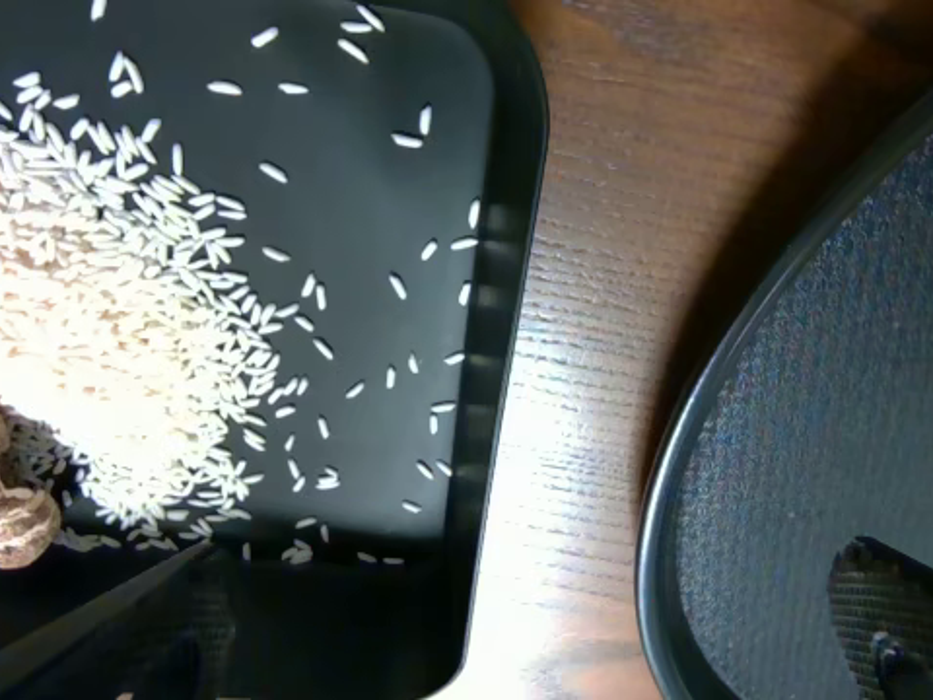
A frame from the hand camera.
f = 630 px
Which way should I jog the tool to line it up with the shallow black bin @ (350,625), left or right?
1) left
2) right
1
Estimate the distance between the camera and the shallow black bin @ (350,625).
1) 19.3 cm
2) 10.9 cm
1
